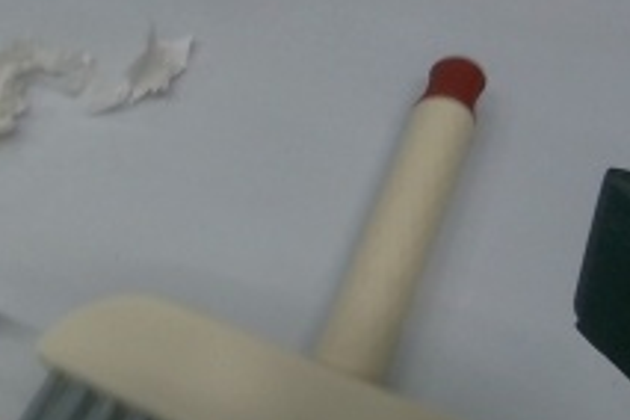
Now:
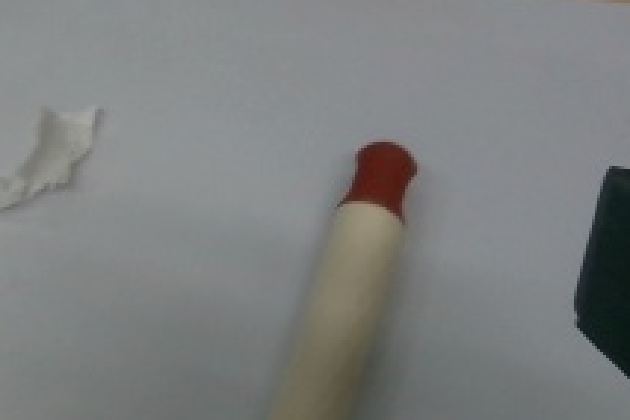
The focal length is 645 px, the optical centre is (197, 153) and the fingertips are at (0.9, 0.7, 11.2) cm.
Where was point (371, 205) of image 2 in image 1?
[446, 100]
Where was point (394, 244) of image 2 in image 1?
[467, 131]
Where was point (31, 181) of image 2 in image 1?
[134, 87]
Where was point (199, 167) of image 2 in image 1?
[284, 82]
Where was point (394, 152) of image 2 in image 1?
[466, 66]
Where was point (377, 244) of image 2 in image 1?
[451, 129]
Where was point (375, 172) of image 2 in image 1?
[449, 79]
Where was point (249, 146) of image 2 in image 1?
[330, 67]
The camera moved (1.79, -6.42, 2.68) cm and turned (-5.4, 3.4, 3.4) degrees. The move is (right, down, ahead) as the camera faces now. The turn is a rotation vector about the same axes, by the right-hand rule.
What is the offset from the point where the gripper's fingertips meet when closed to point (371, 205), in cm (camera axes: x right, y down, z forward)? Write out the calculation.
In image 1: (446, 100)
Lens distortion: small
Without the rotation = (446, 100) rotated by (5.4, -3.4, -3.4) degrees = (401, 26)
Shift in y = 26 − 205 = -179 px
Pixels from centre = 26 − 153 = -127 px
Depth = (focal length × move down − pixels from centre × move ahead) / shift = (645 × (-6.42) − (-127) × 2.68) / (-179) = (-4140.9 − (-340.36)) / (-179) = -3800.54 / (-179) = 21.2 cm
Right of the camera = (x − centre x) × depth / focal length = (371 − 197) × 21.2 / 645 = 5.7 cm
Down from the camera = (y − centre y) × depth / focal length = (205 − 153) × 21.2 / 645 = 1.7 cm
From the fingertips = (right, down, depth) − fingertips = (5.7, 1.7, 21.2) − (0.9, 0.7, 11.2) = (4.8, 1.0, 10.0) cm
Between the fingers? no
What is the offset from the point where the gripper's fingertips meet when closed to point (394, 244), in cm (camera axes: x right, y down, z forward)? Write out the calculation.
In image 1: (467, 131)
Lens distortion: small
Without the rotation = (467, 131) rotated by (5.4, -3.4, -3.4) degrees = (422, 56)
Shift in y = 56 − 244 = -188 px
Pixels from centre = 56 − 153 = -97 px
Depth = (focal length × move down − pixels from centre × move ahead) / shift = (645 × (-6.42) − (-97) × 2.68) / (-188) = (-4140.9 − (-259.96)) / (-188) = -3880.94 / (-188) = 20.6 cm
Right of the camera = (x − centre x) × depth / focal length = (394 − 197) × 20.6 / 645 = 6.3 cm
Down from the camera = (y − centre y) × depth / focal length = (244 − 153) × 20.6 / 645 = 2.9 cm
From the fingertips = (right, down, depth) − fingertips = (6.3, 2.9, 20.6) − (0.9, 0.7, 11.2) = (5.4, 2.2, 9.4) cm
Between the fingers? no
